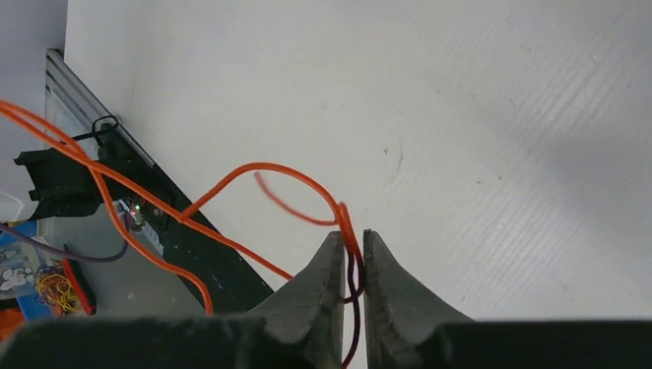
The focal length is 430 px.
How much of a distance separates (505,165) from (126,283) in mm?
690

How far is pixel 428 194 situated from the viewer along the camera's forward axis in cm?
34.9

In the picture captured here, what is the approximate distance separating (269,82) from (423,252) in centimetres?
23.1

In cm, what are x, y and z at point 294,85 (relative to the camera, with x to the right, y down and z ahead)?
(-3.0, -9.7, 42.0)

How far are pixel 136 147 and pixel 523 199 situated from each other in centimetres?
54.9

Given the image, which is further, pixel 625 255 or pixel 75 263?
pixel 75 263

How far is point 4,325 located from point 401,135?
2.877 metres

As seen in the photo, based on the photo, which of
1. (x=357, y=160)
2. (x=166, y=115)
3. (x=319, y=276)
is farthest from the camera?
(x=166, y=115)

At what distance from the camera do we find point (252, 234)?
51.0cm

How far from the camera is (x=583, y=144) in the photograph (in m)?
0.268

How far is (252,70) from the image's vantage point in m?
0.454

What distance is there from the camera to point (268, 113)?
17.78 inches

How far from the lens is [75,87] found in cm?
73.0

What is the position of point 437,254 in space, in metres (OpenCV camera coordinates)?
(0.095, 0.060, 0.355)

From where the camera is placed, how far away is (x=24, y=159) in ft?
1.850

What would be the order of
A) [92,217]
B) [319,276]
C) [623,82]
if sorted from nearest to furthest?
[319,276]
[623,82]
[92,217]

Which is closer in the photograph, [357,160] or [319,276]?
[319,276]

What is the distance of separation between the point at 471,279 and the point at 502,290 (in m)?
0.026

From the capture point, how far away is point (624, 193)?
0.846 feet

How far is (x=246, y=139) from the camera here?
48.2cm

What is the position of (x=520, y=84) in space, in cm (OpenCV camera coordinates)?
(13.6, -7.0, 28.6)

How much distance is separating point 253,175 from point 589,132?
0.337m

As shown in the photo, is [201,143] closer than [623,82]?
No
